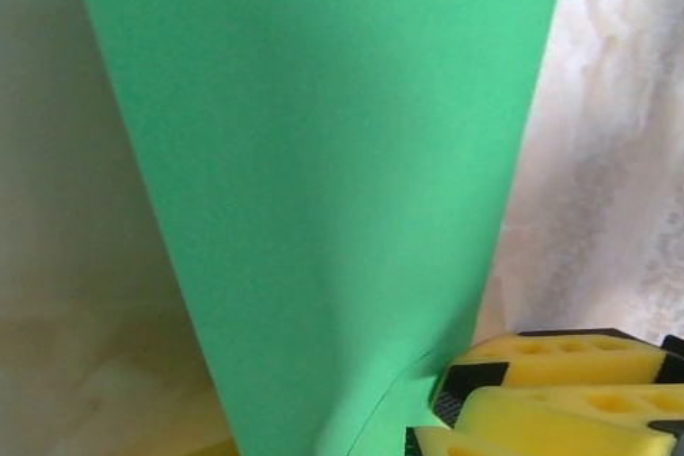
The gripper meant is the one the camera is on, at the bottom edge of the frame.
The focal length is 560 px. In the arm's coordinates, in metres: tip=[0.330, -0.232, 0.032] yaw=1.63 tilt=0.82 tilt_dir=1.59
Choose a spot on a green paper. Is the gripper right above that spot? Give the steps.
Green paper: pixel (324, 63)
Going straight down, the gripper lands at: (329, 430)
Error right in the picture ≈ 0.006 m
Error up in the picture ≈ 0.061 m
Picture right, in the arm's axes = (cos(yaw), sin(yaw)) = (cos(1.63), sin(1.63)) = (-0.059, 0.998)
Picture up, in the arm's axes = (-sin(yaw), cos(yaw)) = (-0.998, -0.059)
Move = error right * picture right + error up * picture up = 0.006 * (-0.059, 0.998) + 0.061 * (-0.998, -0.059) = (-0.061, 0.002) m
New position = tip + move = (0.330, -0.232) + (-0.061, 0.002) = (0.269, -0.230) m
Distance to move = sqrt((-0.061)^2 + 0.002^2) = 0.061 m
Lined up (within 0.02 m)? 0.061 >= 0.02, so no
